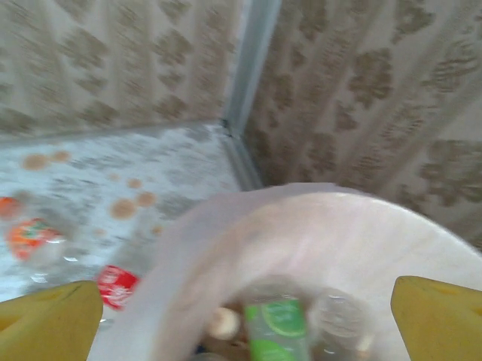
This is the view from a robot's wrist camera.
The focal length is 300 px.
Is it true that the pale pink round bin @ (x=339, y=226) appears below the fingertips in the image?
No.
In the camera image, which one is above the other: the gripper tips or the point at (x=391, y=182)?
In the camera image, the point at (x=391, y=182) is above the gripper tips.
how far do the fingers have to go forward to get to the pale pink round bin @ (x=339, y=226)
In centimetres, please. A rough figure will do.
13 centimetres.
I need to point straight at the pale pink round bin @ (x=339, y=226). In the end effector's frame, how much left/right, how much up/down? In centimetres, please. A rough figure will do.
The in-plane displacement from the gripper axis to the pale pink round bin @ (x=339, y=226) amounts to 8 centimetres right and 6 centimetres down.
